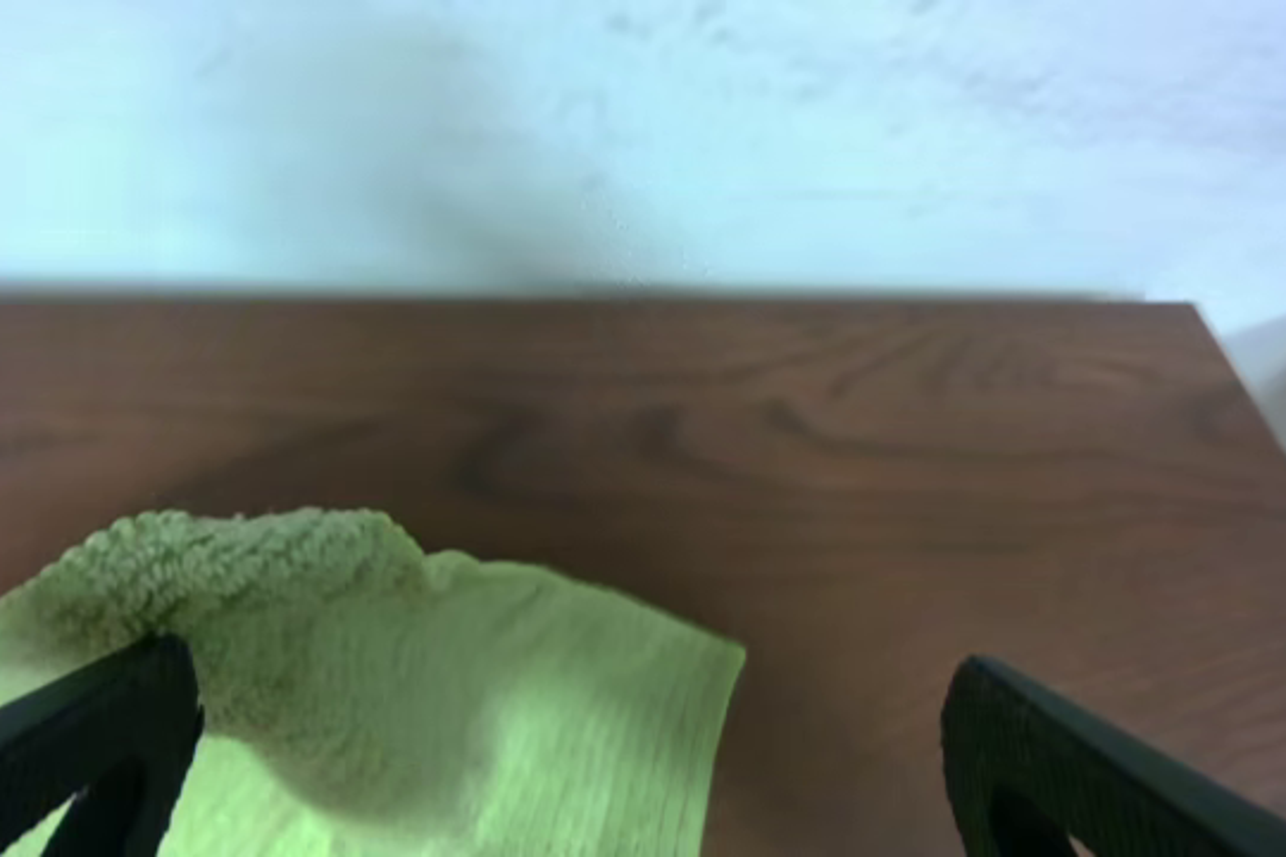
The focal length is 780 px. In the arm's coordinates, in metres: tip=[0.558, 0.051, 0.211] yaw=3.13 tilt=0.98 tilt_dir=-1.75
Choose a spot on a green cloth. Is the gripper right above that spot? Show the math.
Green cloth: at (465, 710)
Where the gripper would land: (425, 812)
Offset right in the image ≈ 0.011 m
Offset up in the image ≈ 0.033 m
Image right, in the arm's axes = (cos(yaw), sin(yaw)) = (cos(3.13), sin(3.13)) = (-1.000, 0.012)
Image up, in the arm's axes = (-sin(yaw), cos(yaw)) = (-0.012, -1.000)
Move = offset right * image right + offset up * image up = 0.011 * (-1.000, 0.012) + 0.033 * (-0.012, -1.000) = (-0.011, -0.033) m
Target = tip + move = (0.558, 0.051) + (-0.011, -0.033) = (0.547, 0.018) m
Distance to move = sqrt((-0.011)^2 + (-0.033)^2) = 0.035 m
Lined up (within 0.02 m)? 0.035 >= 0.02, so no
